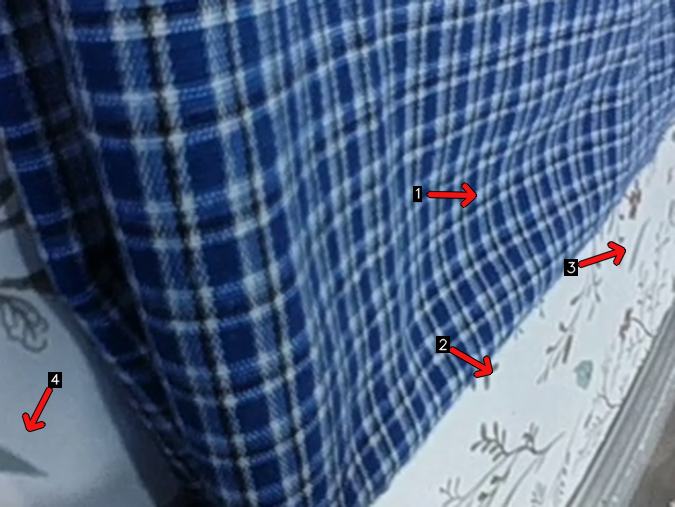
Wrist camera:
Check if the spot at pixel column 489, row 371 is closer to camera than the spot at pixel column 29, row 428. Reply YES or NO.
NO

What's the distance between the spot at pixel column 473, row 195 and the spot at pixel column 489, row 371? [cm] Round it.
7

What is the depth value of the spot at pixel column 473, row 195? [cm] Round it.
12

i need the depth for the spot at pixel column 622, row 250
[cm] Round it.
26

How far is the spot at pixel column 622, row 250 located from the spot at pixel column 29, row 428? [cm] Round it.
24

